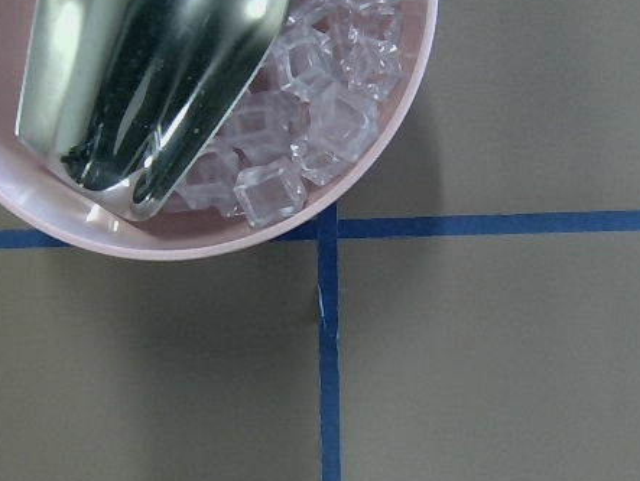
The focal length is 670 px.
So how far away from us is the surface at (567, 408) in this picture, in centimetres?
The camera is 31.7 cm from the surface at (567, 408).
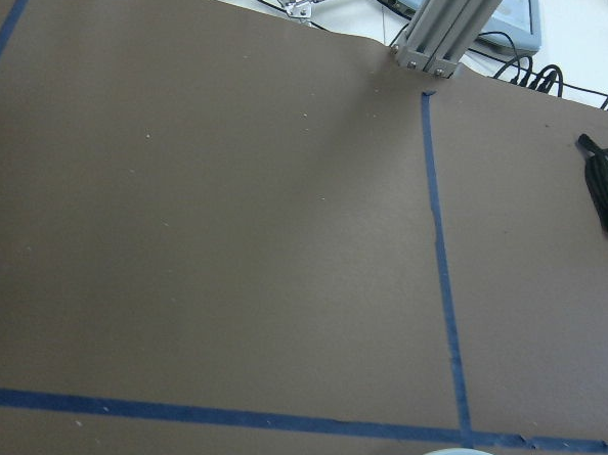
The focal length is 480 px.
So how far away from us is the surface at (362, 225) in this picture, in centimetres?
The camera is 41.7 cm from the surface at (362, 225).
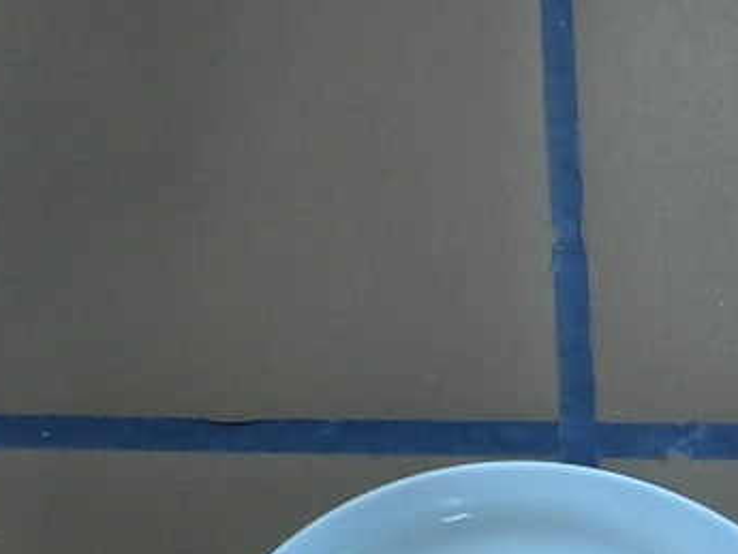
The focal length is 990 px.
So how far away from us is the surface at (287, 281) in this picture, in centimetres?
The camera is 29.3 cm from the surface at (287, 281).
